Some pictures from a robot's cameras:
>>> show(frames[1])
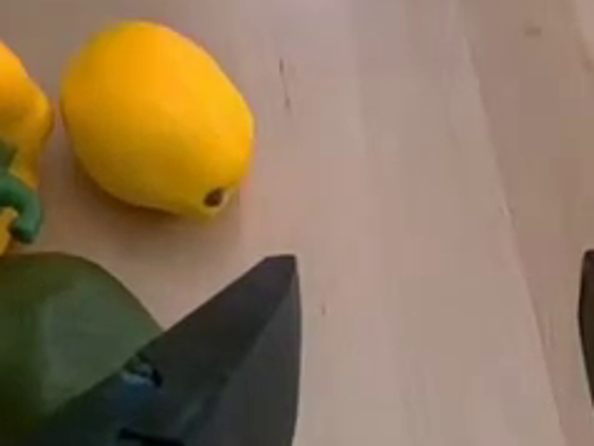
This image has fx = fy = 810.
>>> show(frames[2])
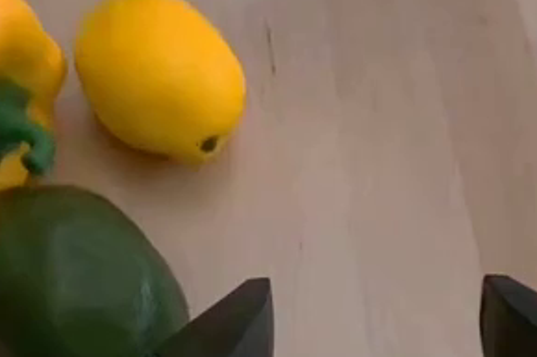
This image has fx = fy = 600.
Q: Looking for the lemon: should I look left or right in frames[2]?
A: left
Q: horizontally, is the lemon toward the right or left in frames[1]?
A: left
